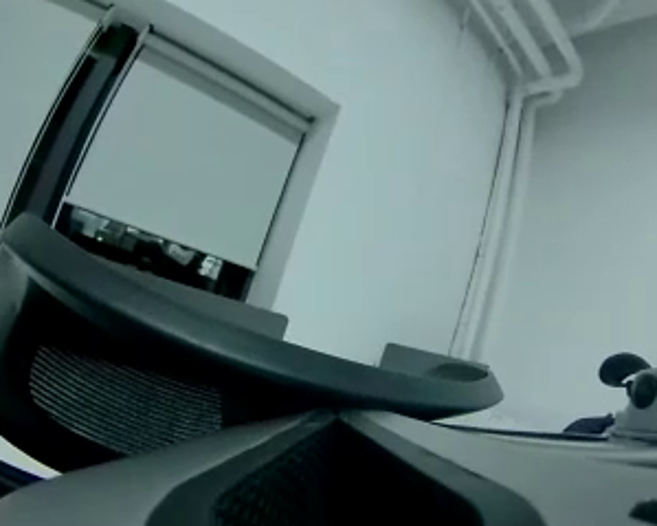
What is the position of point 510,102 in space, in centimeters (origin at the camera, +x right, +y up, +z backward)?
(111.5, 97.1, -174.9)

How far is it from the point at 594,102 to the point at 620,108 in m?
0.18

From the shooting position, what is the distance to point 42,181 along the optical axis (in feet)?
2.65

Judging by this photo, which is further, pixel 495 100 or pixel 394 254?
pixel 495 100

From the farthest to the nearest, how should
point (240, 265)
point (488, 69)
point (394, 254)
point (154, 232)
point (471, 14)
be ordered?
point (488, 69)
point (471, 14)
point (394, 254)
point (240, 265)
point (154, 232)

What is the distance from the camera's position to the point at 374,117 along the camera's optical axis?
3.961 ft

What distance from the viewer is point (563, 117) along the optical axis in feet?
5.67

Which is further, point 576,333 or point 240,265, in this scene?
point 576,333

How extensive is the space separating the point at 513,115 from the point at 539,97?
0.913 ft

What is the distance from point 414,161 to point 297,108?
53.0 cm

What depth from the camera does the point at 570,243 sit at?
1543 millimetres

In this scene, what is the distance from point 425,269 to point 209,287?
0.89 m

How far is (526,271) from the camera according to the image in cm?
168.0

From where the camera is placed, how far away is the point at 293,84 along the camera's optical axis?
3.452ft

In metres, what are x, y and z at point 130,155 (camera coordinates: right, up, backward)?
(-0.629, 0.338, -0.932)

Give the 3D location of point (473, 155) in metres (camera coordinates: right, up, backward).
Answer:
(0.752, 0.553, -1.587)

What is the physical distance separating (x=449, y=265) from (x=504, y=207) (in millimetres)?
564

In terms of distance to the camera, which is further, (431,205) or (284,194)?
(431,205)

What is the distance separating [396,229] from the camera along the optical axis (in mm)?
1309

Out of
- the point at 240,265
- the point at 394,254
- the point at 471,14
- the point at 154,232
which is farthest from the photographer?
the point at 471,14

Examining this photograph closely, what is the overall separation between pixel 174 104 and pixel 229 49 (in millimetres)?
259

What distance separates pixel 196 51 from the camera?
0.97 meters

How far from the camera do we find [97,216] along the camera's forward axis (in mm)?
898
